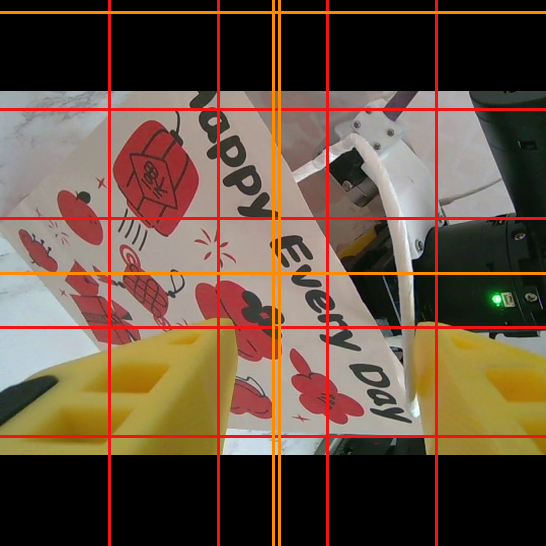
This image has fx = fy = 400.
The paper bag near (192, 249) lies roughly 12 cm from the fingertips.
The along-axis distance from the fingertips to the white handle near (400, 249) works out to 5 cm.
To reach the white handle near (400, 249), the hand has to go right.
